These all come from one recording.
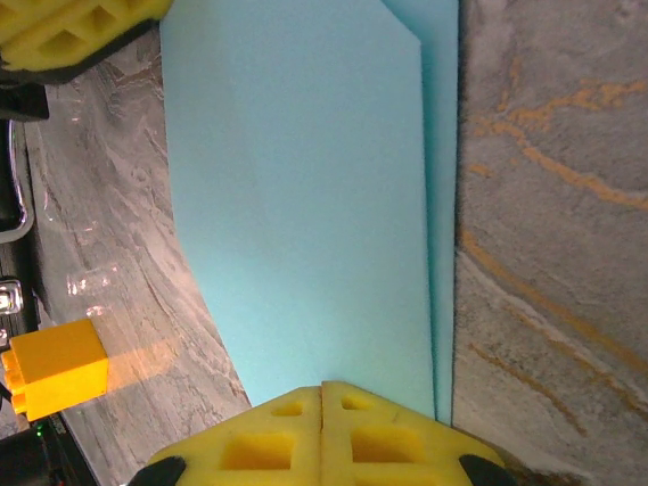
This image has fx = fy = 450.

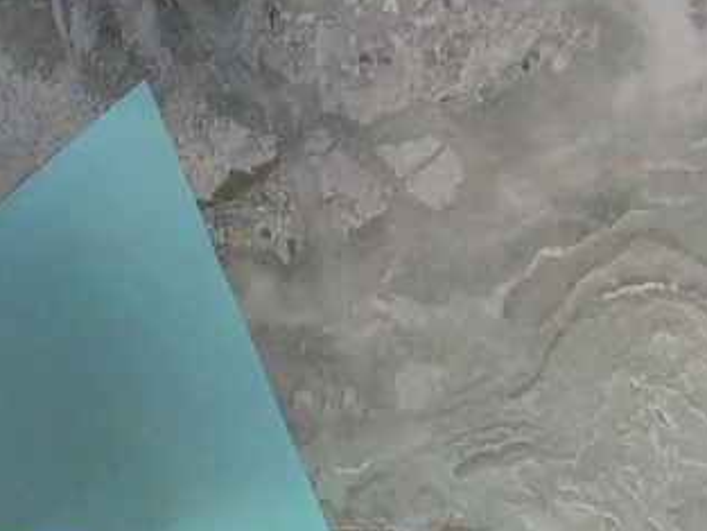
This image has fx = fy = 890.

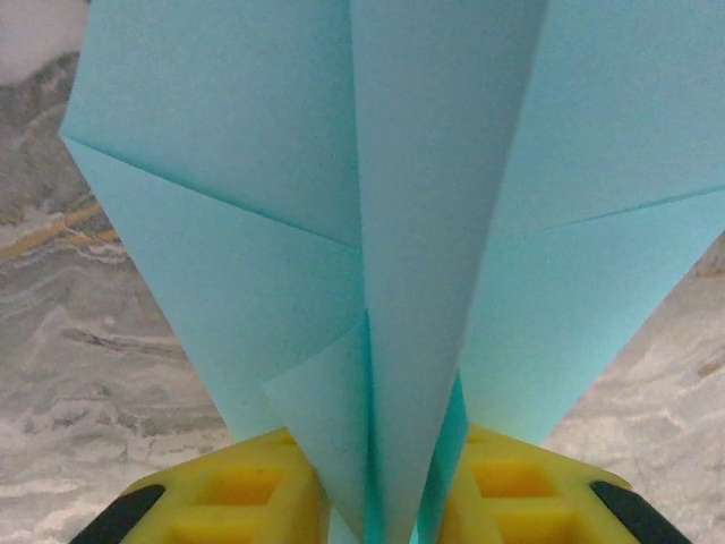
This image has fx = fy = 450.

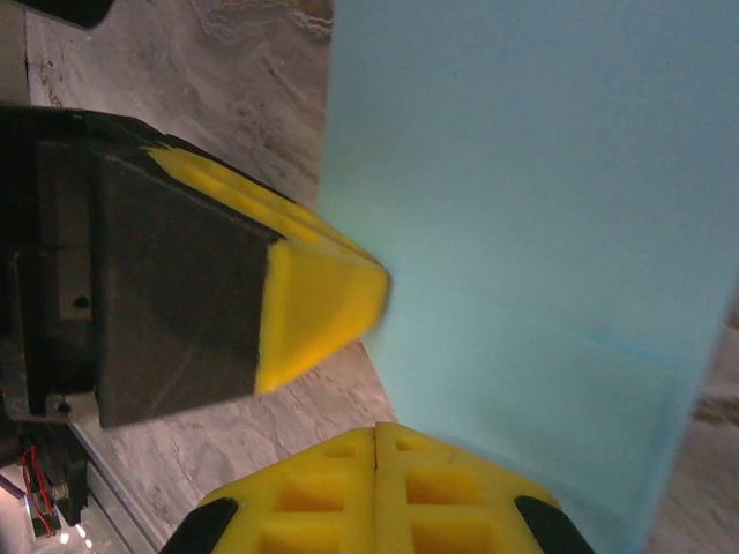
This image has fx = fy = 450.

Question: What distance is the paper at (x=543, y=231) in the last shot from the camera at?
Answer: 9.3 cm

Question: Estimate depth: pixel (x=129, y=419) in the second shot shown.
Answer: 21.0 cm

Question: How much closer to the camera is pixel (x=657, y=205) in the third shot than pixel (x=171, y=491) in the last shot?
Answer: 15.1 cm

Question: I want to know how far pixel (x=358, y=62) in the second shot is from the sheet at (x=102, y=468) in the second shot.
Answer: 12.6 cm

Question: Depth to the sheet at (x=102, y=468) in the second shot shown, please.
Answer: 22.1 cm

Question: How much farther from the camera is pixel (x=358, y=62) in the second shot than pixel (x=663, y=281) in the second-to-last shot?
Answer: 7.2 cm

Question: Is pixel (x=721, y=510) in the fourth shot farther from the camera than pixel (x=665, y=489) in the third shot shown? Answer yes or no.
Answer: No

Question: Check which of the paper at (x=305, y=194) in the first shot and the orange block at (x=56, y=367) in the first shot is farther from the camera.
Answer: The orange block

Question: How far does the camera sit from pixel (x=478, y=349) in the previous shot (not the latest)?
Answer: 8.2 cm

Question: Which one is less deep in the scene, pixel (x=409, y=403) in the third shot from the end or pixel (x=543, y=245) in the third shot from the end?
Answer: Pixel (x=543, y=245) in the third shot from the end

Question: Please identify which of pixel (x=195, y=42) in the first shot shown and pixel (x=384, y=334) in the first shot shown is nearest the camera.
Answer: Pixel (x=384, y=334) in the first shot shown

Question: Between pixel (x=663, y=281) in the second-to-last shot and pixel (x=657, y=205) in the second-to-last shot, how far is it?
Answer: 1.4 cm

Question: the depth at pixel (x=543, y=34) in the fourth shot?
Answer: 8.7 cm

